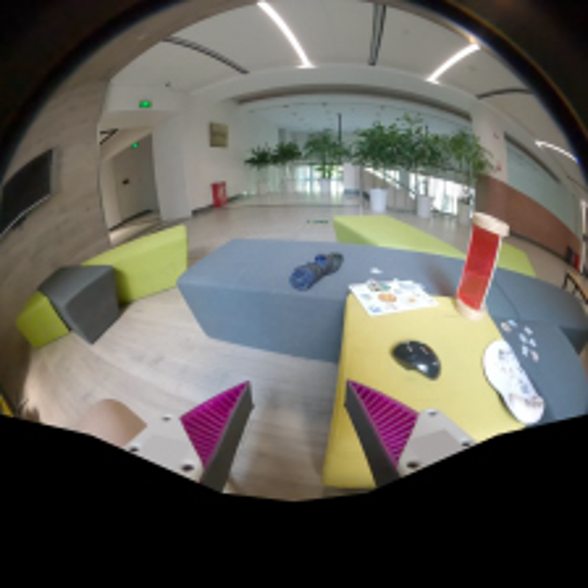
Question: Work out how far the point at (463, 169) is from the camera's viewpoint.
Answer: 2954 mm

Question: Work out how far the mouse @ (418, 360) is from the camera's viewpoint.
Answer: 343 mm

Question: Work out how far the grey bench @ (263, 295) is from the camera's viewpoint.
Answer: 740 mm

Question: Work out how far the point at (408, 216) is from the camera's viewpoint.
Answer: 3568 mm

Question: Work out how far the white sheet @ (400, 297) is from the camera's viewpoint.
Answer: 549 mm

Question: Work out how far the point at (479, 345) is from the camera's viewpoint.
Answer: 370 mm

Question: In three-dimensional space, how far apart are the grey bench @ (263, 295) and the point at (124, 282)?
Answer: 1238 mm

